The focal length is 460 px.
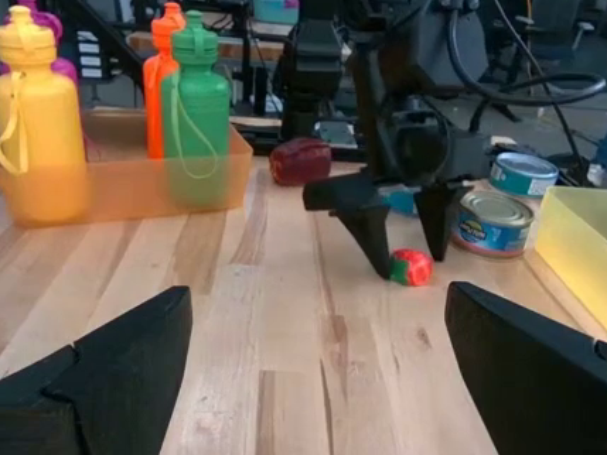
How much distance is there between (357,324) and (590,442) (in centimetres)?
31.1

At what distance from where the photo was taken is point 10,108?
1.308 feet

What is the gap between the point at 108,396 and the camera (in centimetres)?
6.6

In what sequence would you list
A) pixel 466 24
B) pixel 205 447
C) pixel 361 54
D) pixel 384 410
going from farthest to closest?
pixel 361 54 → pixel 466 24 → pixel 384 410 → pixel 205 447

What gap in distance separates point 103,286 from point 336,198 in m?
0.207

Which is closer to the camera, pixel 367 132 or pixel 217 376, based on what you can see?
pixel 217 376

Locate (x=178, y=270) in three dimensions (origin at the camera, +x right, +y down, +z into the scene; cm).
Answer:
(-11.3, 3.9, 41.2)

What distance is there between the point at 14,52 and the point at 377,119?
0.321 m

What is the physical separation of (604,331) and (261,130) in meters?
0.528

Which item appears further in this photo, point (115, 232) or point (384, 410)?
point (115, 232)

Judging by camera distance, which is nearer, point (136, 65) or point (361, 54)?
point (361, 54)

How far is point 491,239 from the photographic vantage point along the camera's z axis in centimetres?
47.1

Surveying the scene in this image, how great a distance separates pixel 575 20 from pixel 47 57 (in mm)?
4930

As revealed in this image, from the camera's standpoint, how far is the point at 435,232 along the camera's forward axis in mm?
460

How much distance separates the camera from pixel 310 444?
0.273 metres

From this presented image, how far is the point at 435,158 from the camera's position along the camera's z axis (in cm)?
38.0

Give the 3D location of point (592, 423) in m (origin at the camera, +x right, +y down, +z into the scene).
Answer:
(0.040, 0.027, 0.064)

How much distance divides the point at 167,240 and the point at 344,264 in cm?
17.6

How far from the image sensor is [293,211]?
534mm

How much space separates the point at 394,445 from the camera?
0.279 m

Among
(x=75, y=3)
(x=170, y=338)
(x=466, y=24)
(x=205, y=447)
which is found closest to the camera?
(x=170, y=338)

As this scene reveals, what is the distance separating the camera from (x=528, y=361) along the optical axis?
78 millimetres

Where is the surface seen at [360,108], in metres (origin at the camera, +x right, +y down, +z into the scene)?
(0.051, -0.108, 0.417)
